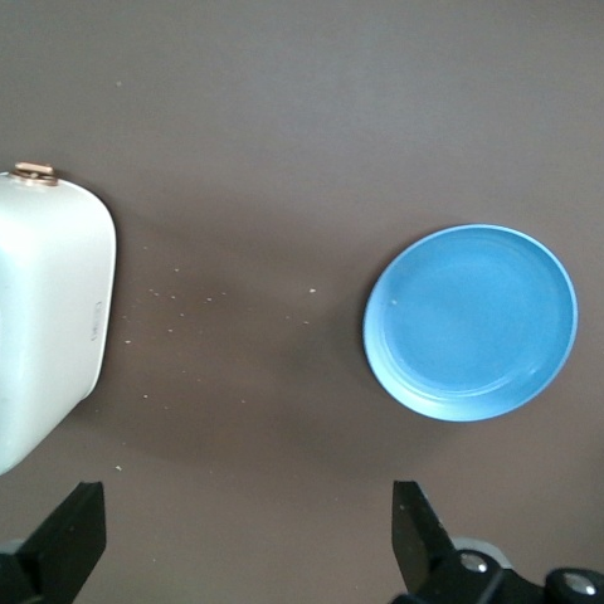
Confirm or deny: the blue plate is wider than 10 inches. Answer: no
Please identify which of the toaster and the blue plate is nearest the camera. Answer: toaster
